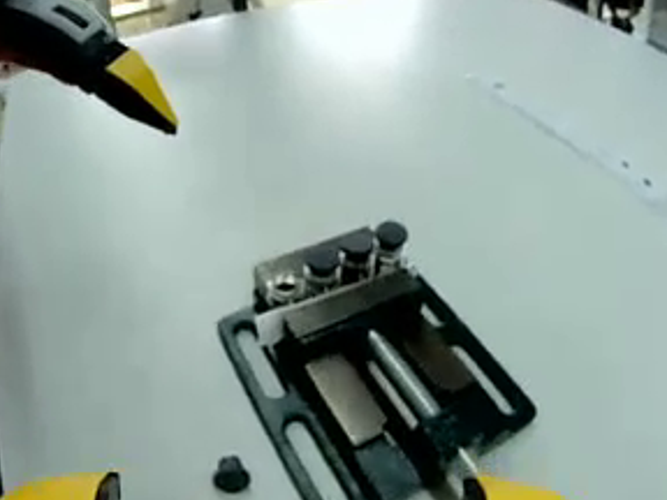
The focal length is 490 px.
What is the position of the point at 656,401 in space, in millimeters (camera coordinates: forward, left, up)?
(264, -216, -99)

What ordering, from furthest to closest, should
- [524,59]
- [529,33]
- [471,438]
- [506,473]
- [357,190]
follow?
[529,33] > [524,59] > [357,190] > [506,473] > [471,438]

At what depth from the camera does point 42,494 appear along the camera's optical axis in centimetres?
8.0

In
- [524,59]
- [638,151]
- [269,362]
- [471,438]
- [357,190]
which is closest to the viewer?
[471,438]

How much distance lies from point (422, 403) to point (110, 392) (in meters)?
0.18

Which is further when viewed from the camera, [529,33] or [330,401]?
[529,33]

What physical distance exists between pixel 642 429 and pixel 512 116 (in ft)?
1.27

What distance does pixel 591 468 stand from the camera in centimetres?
23.4

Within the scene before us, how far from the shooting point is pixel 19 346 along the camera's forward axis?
28.3 centimetres

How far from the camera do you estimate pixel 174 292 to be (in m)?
0.33

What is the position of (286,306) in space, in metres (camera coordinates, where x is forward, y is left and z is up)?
(0.263, 0.025, -0.031)

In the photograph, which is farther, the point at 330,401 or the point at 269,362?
the point at 269,362

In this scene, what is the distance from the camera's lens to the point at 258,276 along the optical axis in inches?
11.03

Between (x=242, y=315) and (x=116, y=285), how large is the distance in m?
0.10

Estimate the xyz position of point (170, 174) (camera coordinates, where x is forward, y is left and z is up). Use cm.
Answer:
(43.3, 15.0, 7.0)

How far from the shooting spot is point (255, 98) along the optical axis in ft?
1.80

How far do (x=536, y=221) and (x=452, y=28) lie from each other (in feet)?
1.71

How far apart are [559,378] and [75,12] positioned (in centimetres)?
35.8

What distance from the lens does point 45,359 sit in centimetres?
27.7

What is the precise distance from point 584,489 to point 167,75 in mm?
647

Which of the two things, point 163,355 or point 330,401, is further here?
point 163,355

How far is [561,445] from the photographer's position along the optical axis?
247mm

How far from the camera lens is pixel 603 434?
0.25 metres
